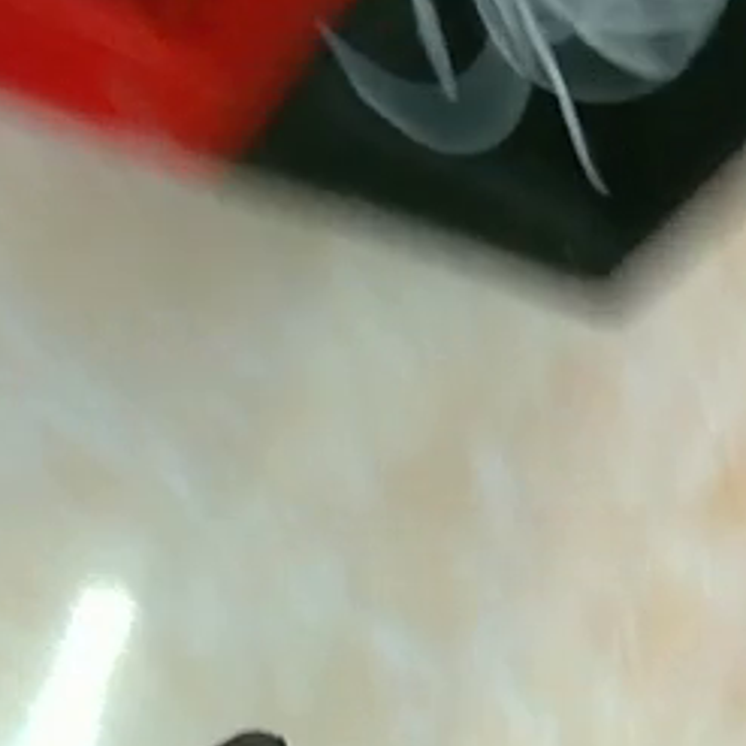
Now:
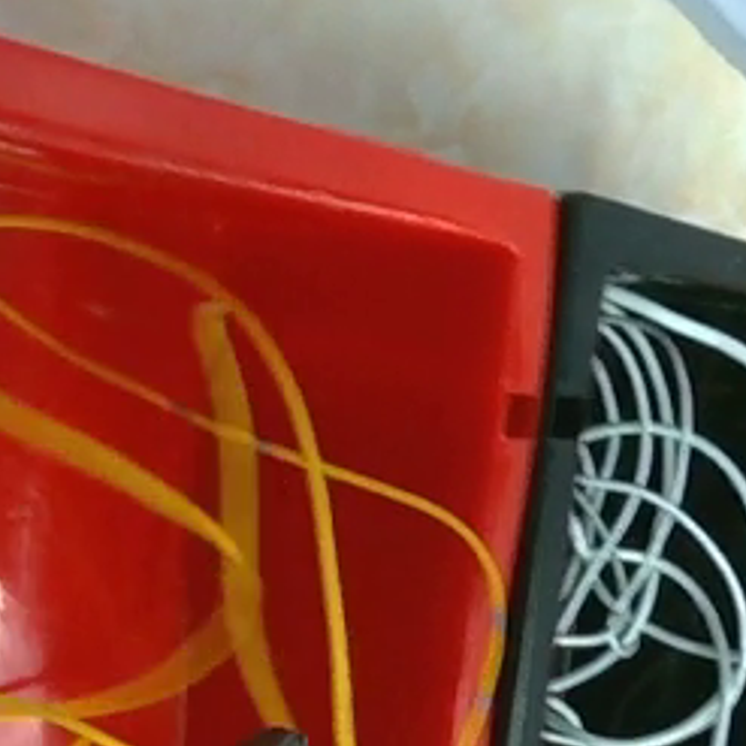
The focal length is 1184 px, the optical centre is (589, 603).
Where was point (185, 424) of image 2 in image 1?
out of view
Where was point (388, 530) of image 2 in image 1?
out of view
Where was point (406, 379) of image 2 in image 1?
out of view
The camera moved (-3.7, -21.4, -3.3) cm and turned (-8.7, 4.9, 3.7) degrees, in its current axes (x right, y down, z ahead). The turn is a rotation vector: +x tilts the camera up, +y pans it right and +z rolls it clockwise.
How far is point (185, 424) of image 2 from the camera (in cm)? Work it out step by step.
In image 1: out of view, so can't triangulate
Depth by eye ≈ 22.3 cm
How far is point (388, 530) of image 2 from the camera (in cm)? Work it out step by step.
In image 1: out of view, so can't triangulate
Depth by eye ≈ 19.6 cm
